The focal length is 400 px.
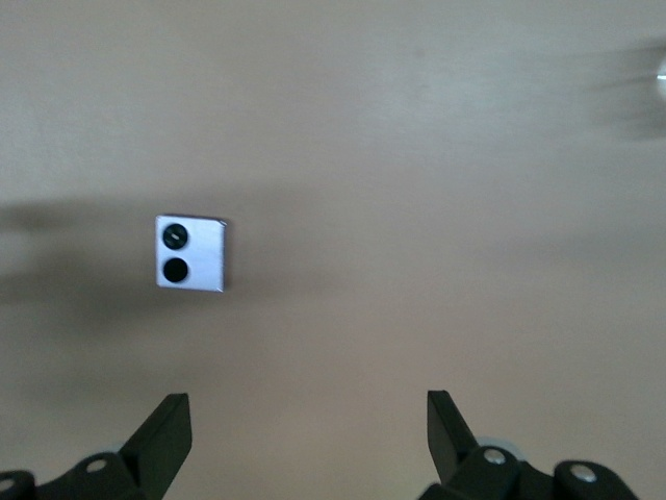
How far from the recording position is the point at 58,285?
1.573ft

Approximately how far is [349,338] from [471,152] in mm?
262

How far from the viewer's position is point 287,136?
442mm

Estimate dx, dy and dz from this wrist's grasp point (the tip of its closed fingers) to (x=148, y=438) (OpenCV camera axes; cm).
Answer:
(-4.4, -0.5, -4.6)

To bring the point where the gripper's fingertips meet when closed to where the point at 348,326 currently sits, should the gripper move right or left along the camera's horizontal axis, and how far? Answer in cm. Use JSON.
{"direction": "right", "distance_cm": 2.6}

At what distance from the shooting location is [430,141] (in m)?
0.445

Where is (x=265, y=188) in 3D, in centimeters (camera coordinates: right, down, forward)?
(-7.9, -7.2, 45.5)

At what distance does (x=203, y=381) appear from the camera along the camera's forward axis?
0.515 metres

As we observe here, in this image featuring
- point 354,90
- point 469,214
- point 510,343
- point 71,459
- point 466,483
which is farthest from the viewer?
point 71,459

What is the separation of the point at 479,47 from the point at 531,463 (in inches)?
21.20

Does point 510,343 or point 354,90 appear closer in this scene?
point 354,90

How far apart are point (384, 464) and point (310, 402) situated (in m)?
0.140

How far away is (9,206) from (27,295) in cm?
10.7

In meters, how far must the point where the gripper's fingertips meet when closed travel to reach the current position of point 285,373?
0.366

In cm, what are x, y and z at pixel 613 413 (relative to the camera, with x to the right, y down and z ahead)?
(37.3, 21.6, 53.5)

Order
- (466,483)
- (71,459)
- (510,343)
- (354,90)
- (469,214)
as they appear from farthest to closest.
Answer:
(71,459)
(510,343)
(469,214)
(354,90)
(466,483)

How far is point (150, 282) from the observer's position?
48.1 cm

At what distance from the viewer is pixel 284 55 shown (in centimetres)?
42.2

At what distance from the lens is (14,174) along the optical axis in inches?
17.59

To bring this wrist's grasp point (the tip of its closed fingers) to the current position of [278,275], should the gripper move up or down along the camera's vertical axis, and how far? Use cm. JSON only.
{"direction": "up", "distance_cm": 3.1}

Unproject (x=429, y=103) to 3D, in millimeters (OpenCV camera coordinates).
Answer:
(102, -161, 435)

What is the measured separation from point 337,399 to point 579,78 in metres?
0.469

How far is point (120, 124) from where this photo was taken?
43.6cm

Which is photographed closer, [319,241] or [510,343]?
[319,241]

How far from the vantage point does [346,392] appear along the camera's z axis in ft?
1.711

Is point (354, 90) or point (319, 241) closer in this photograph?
point (354, 90)

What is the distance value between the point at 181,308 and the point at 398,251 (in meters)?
0.271
